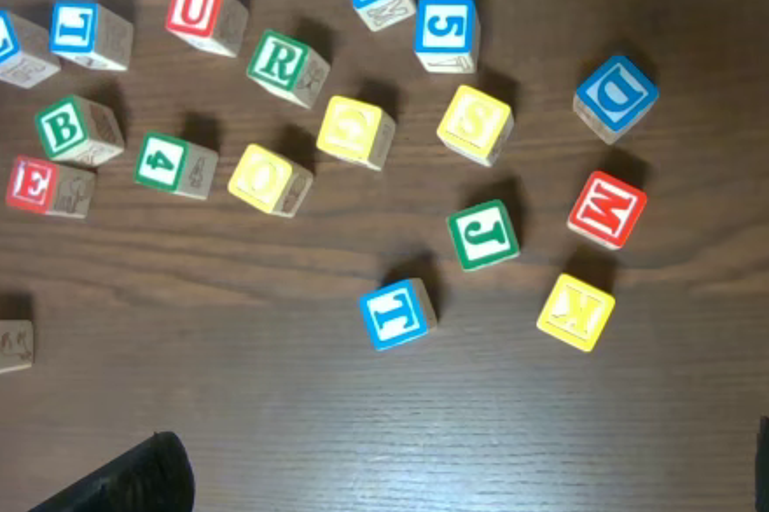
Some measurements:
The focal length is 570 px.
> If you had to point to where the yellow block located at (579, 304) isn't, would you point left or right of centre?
Left
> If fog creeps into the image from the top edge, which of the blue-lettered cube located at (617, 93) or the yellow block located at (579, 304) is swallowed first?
The blue-lettered cube
